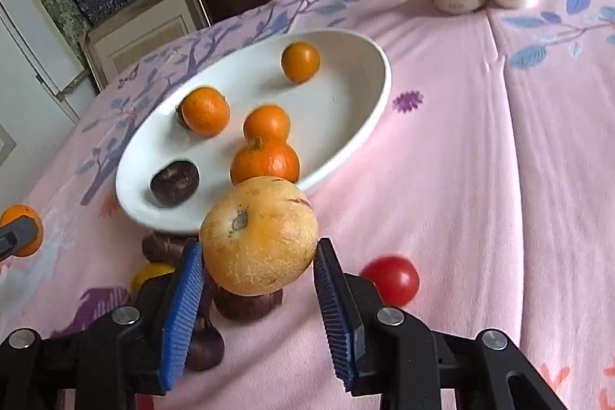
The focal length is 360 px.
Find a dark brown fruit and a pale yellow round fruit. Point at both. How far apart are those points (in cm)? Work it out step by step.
Dark brown fruit: at (175, 182), depth ≈ 27.4 cm
Pale yellow round fruit: at (258, 238), depth ≈ 11.2 cm
Difference in the image plane ≈ 6.6 cm
Depth difference = 27.4 - 11.2 = 16.2 cm
Distance = sqrt(difference in the image plane^2 + depth difference^2) = sqrt(6.6^2 + 16.2^2) = 17.5 cm
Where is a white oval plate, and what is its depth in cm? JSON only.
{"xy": [336, 109], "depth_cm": 28.6}
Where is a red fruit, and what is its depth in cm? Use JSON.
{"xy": [394, 274], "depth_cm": 14.7}
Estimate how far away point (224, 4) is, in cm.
118.9
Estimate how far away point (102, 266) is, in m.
0.288
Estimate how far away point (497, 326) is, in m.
0.121
